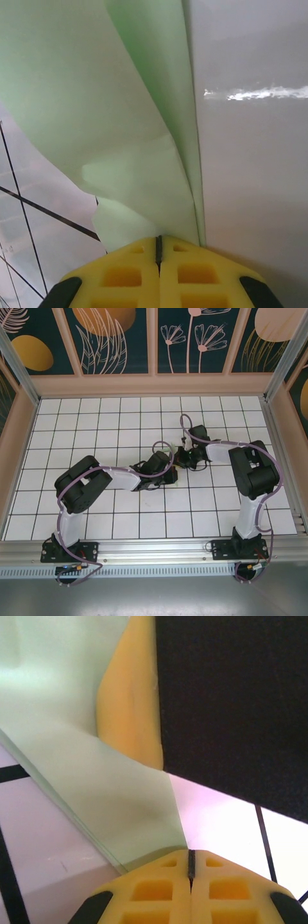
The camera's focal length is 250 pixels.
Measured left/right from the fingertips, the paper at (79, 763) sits 3.5 cm to the left.
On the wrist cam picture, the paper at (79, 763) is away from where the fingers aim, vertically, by 4.0 cm up.
